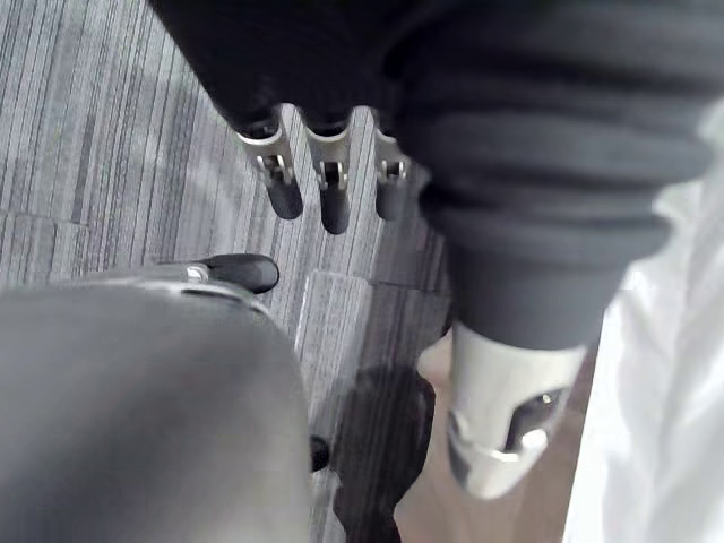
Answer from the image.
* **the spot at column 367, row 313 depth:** 63.5 cm.
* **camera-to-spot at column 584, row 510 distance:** 24.1 cm.
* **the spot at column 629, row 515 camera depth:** 21.6 cm.
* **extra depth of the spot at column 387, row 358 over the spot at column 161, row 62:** 15.4 cm.
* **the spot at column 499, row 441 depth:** 7.4 cm.
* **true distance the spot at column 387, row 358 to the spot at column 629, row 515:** 45.9 cm.
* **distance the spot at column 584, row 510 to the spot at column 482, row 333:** 26.5 cm.
